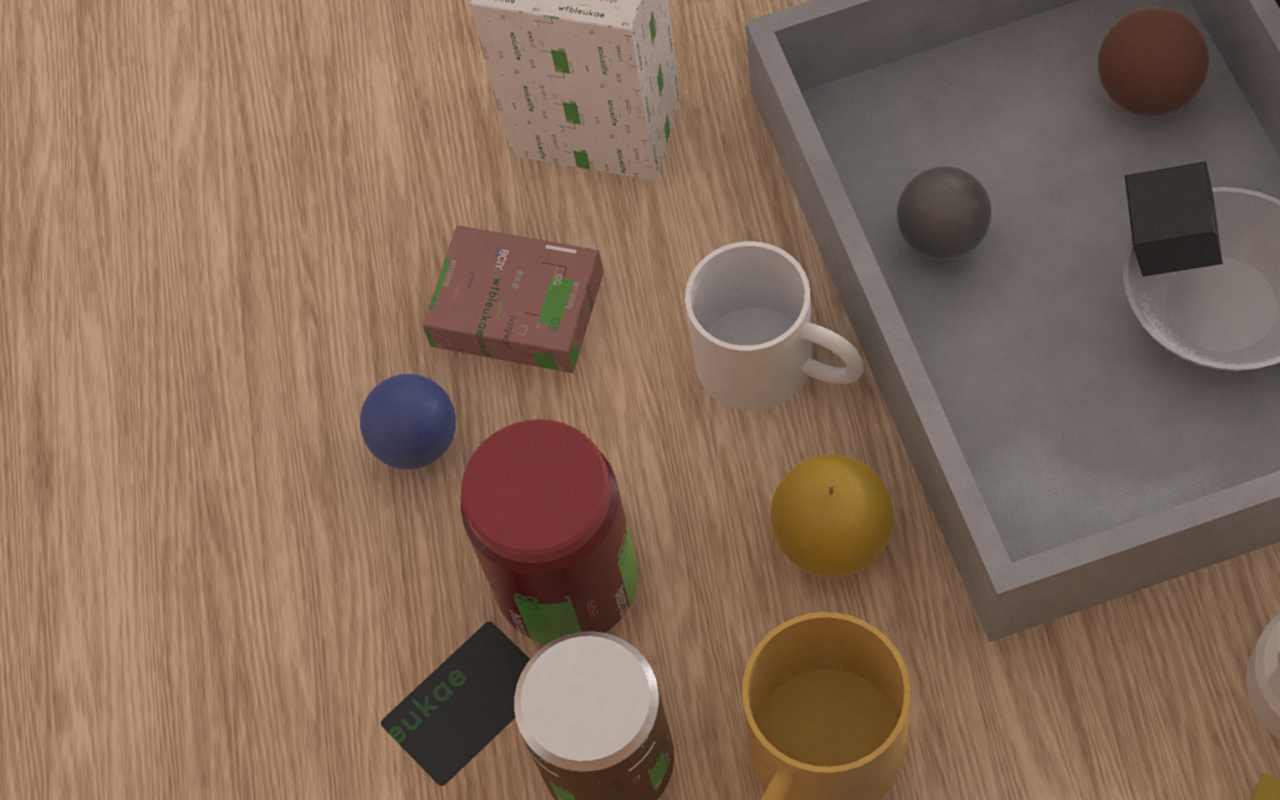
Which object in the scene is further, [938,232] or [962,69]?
[962,69]

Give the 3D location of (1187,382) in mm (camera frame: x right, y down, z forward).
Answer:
(321, -10, 1206)

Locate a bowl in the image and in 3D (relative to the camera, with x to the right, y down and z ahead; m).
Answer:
(1221, 296), at (0.347, -0.062, 1.224)

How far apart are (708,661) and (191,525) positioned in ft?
1.059

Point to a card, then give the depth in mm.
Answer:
(460, 704), 1161 mm

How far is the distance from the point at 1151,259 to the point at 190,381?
58.4 cm

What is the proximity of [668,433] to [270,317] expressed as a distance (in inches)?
10.48

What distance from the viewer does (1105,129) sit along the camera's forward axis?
1.288 metres

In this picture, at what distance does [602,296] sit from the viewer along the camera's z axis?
4.174ft

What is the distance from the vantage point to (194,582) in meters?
1.212

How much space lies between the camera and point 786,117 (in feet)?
4.041

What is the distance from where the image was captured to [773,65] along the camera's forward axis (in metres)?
1.246

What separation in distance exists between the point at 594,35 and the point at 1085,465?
0.376 meters

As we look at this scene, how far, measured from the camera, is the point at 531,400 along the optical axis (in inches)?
48.99

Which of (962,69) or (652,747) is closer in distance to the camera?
(652,747)

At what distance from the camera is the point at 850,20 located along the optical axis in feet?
4.176

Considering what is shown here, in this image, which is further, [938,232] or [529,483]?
[938,232]

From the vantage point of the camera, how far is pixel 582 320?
1246 mm

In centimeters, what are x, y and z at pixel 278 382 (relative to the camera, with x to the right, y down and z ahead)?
(-22.3, -1.1, 126.6)
